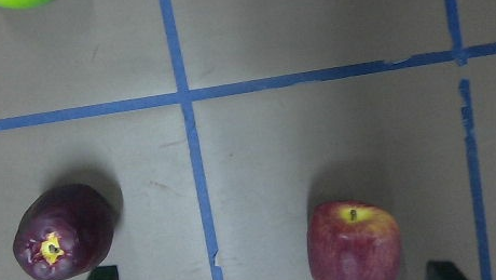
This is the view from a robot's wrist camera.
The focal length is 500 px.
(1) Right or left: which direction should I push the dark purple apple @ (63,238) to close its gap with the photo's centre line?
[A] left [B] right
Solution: B
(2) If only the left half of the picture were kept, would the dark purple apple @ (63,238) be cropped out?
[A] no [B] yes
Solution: A
